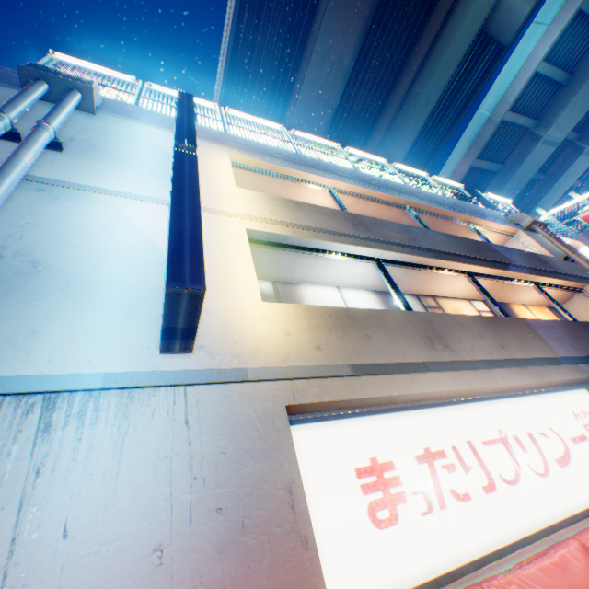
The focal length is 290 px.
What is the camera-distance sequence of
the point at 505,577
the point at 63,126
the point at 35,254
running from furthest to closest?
1. the point at 63,126
2. the point at 35,254
3. the point at 505,577

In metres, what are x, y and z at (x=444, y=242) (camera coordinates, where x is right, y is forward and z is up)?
(3.88, 7.60, 1.34)

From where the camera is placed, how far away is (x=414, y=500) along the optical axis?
9.57ft

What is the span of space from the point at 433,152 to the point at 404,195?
64.2 feet

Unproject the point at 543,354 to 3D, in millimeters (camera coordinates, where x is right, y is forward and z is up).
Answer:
(4514, 5340, -1093)

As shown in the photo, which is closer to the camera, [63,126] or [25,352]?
[25,352]

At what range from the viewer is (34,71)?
5.09 m

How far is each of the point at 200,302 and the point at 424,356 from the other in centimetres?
323

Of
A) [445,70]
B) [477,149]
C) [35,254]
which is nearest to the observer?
[35,254]

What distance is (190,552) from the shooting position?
6.34 feet

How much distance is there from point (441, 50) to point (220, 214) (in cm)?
2107

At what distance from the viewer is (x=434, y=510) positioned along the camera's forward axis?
2.92 metres

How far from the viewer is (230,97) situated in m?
18.4

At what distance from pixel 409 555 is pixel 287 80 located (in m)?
22.1

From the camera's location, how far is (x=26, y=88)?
4.78m

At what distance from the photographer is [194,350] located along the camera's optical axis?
2969 millimetres

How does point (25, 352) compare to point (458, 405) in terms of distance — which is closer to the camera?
point (25, 352)

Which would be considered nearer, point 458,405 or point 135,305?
point 135,305

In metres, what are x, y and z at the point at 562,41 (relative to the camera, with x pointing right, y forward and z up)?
(17.83, 19.58, 16.79)

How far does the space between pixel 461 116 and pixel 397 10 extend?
30.3 feet

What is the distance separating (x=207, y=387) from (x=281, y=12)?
2093cm

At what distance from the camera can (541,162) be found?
24.3 meters

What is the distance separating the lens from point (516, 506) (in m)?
3.26
